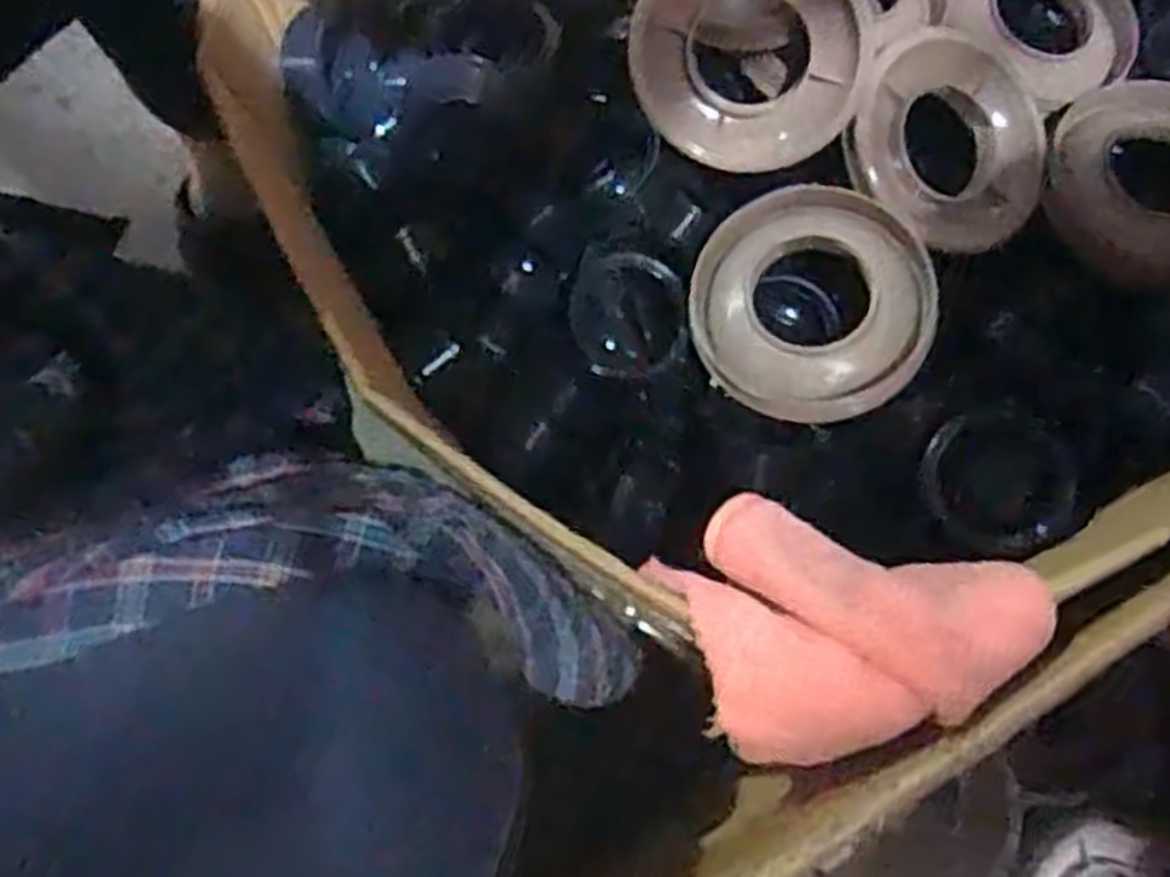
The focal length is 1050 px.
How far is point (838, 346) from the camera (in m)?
0.535
